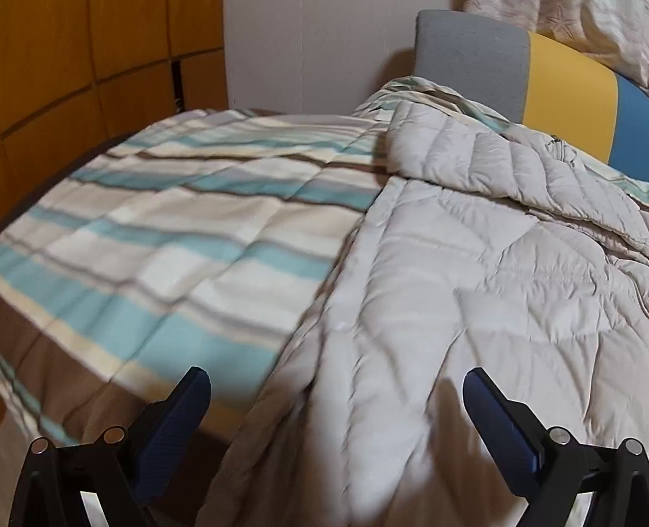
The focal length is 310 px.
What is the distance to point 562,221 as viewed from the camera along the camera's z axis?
0.754 ft

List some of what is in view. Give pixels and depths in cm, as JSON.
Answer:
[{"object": "striped cover", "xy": [162, 231], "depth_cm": 26.1}]

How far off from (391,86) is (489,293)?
2.930 ft

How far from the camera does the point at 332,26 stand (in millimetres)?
1053

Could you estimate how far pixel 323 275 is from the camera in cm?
21.1

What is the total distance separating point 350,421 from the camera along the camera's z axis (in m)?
0.100

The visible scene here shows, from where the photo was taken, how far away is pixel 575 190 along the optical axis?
248mm

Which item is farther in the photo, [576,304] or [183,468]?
[576,304]

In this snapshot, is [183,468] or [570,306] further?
[570,306]

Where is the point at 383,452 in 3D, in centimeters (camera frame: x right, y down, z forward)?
(2.0, 6.5, 9.1)

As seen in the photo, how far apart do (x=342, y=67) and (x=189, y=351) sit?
4.475 ft

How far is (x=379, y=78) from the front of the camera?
1.144m

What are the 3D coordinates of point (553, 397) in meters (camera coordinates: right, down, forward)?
(0.104, 0.059, 0.103)

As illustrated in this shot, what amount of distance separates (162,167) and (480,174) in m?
0.391

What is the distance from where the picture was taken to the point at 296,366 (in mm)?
117

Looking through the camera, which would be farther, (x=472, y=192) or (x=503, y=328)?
(x=472, y=192)

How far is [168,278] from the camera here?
21.0 centimetres

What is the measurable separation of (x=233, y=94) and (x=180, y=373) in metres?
1.617
